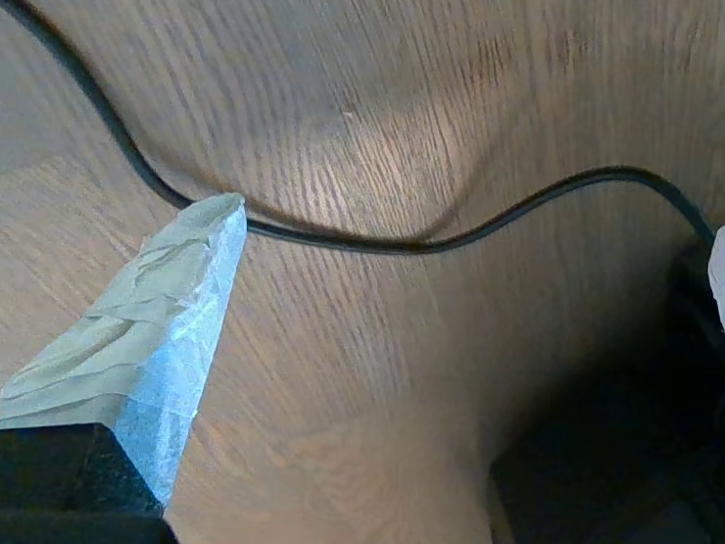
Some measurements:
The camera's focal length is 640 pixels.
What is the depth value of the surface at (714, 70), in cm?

40.4cm.

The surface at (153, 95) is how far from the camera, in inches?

13.0in.

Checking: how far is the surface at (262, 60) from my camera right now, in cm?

33.3cm.

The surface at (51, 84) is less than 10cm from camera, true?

No.

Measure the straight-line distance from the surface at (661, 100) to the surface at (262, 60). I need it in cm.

26.4cm.

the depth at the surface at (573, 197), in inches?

17.3in.

